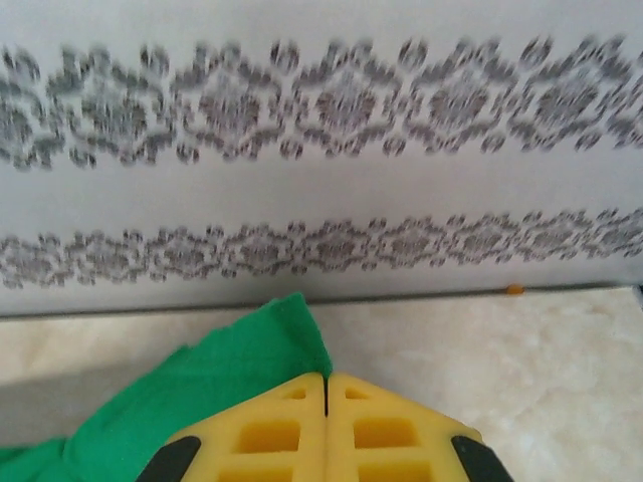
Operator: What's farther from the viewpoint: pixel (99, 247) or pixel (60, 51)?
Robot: pixel (99, 247)
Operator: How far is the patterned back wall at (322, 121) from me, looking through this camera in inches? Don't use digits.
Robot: eight inches
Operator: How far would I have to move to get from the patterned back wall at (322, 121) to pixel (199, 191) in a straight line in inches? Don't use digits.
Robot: four inches
